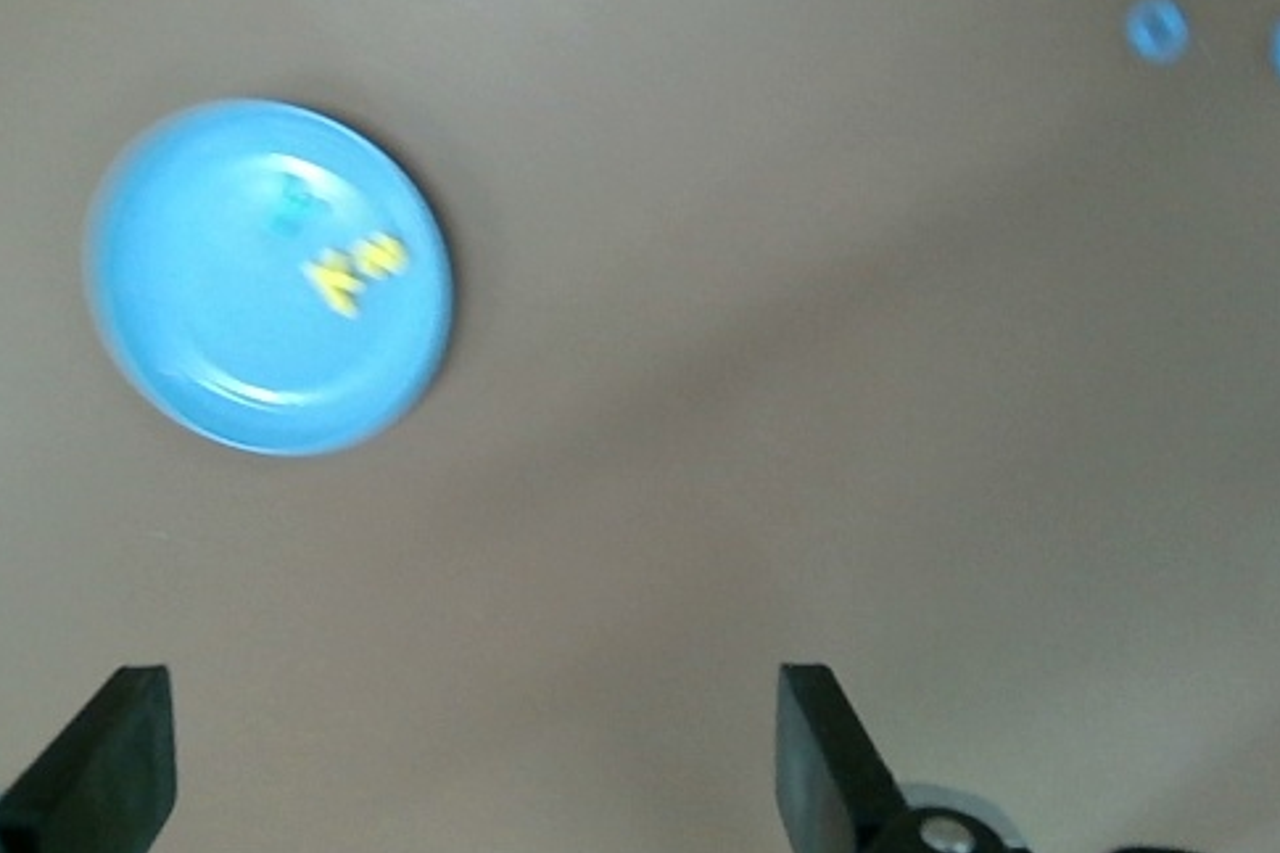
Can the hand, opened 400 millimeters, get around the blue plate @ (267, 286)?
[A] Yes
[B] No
A
